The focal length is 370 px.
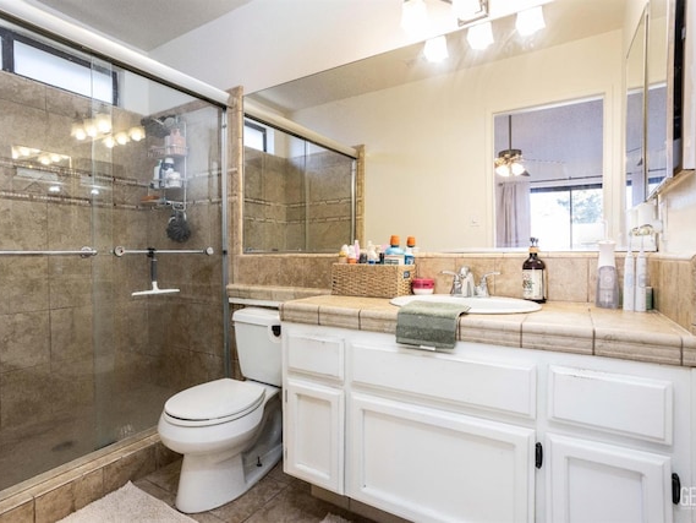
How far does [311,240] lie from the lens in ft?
6.84

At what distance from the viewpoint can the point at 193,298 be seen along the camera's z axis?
2310mm

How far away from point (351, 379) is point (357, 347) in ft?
0.37

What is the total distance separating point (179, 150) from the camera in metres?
2.41

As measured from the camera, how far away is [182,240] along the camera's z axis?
235cm

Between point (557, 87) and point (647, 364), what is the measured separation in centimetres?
108

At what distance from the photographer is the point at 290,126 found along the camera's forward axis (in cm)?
213

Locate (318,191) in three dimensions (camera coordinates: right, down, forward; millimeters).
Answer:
(-169, -393, 2054)

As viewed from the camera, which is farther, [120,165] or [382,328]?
[120,165]

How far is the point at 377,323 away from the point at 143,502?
4.15 feet

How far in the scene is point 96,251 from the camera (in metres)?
2.03

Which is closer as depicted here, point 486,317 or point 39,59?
point 486,317

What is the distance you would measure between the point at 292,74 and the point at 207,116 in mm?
634

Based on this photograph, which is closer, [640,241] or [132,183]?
[640,241]

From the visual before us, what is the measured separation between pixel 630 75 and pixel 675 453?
3.84 ft

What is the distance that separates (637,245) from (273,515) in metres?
1.67

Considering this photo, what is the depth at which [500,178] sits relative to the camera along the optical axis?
1.52 metres

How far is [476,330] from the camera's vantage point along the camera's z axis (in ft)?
3.34

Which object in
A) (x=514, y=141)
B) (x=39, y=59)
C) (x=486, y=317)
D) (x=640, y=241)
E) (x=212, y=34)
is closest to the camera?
(x=486, y=317)

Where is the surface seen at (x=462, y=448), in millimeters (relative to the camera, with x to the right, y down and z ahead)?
(326, 533, 1053)

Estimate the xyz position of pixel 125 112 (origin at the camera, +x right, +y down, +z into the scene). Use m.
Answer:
(-1.37, -0.92, 2.20)

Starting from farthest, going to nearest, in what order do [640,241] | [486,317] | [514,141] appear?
1. [514,141]
2. [640,241]
3. [486,317]

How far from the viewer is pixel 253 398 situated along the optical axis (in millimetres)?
1548
